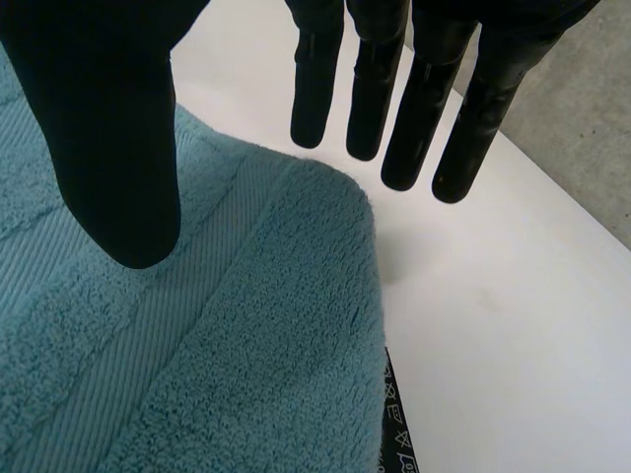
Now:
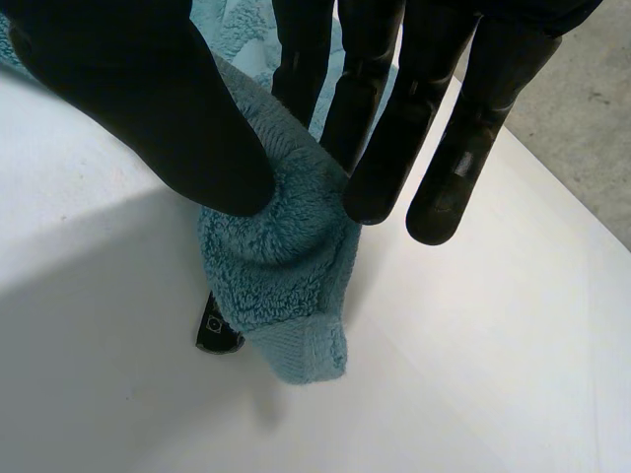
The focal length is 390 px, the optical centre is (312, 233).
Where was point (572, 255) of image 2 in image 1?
out of view
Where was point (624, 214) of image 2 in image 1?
out of view
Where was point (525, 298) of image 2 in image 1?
out of view
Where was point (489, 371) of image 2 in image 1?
out of view
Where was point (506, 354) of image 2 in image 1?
out of view
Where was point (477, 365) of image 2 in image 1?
out of view
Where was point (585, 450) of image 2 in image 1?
out of view
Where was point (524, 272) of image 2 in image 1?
out of view
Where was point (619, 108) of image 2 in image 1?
out of view
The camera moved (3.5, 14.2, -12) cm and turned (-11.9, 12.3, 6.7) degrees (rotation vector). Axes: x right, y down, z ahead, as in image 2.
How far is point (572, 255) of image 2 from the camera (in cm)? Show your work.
Match in image 1: out of view, so can't triangulate
Estimated depth ≈ 40.2 cm
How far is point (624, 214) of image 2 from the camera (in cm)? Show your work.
Match in image 1: out of view, so can't triangulate
Estimated depth ≈ 56.7 cm
